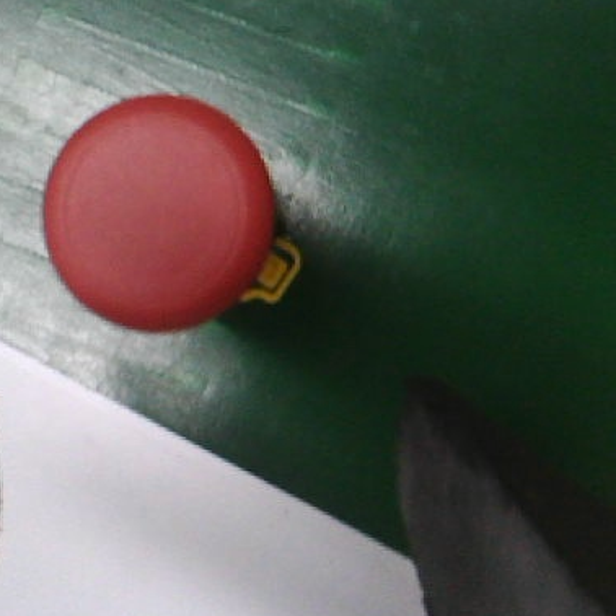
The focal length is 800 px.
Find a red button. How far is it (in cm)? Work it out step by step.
Position in the image: (160, 199)
Endpoints: (159, 95), (159, 330)
Size in the image = 330 - 95 = 235 px
Actual size ≈ 3.2 cm
Depth = focal length · actual size / size in the image = 800 · 3.2 / 235 = 10.9 cm
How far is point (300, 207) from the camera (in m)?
0.198
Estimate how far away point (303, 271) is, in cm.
19.7
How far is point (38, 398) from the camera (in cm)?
27.8
